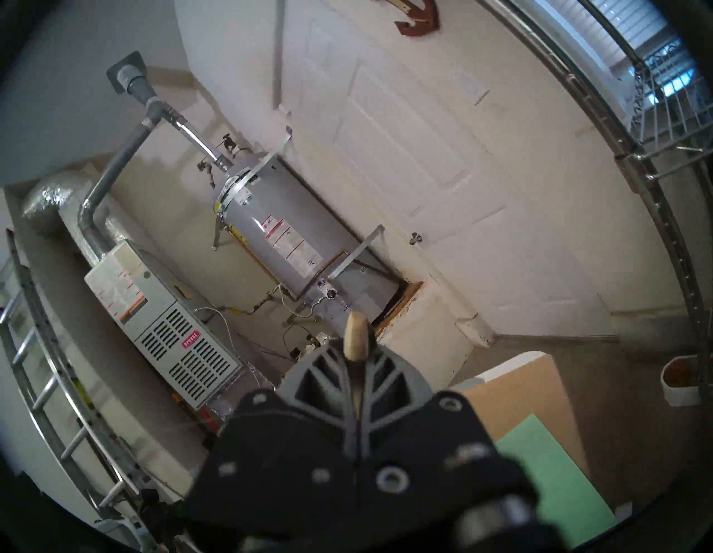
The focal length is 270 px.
Q1. Which one is less deep in the scene, pixel (492, 318) or pixel (362, 130)? Use a full sentence.
A1. Comparing pixel (492, 318) with pixel (362, 130), the nearer to the camera is pixel (362, 130).

Q2. dist pixel (344, 306) to pixel (105, 148)? Tell me briefly.
A2. Straight-line distance, pixel (344, 306) to pixel (105, 148): 8.1 ft.

Q3. Is pixel (259, 231) set back farther from the camera than pixel (353, 127)? Yes or no?
A3. Yes

Q4. From this vantage point, how far off is pixel (344, 306)? Use a full sentence.
A4. Along the camera's viewing axis, pixel (344, 306) is 5.7 ft out.

Q5. Compute the norm of the vector from pixel (362, 130) to pixel (353, 127). Use a full sentence.
A5. Between pixel (362, 130) and pixel (353, 127), the distance is 0.2 ft.

Q6. Measure how far pixel (492, 318) and pixel (259, 231) are from each other. Use a full sentence.
A6. The distance separating pixel (492, 318) and pixel (259, 231) is roughly 5.3 ft.

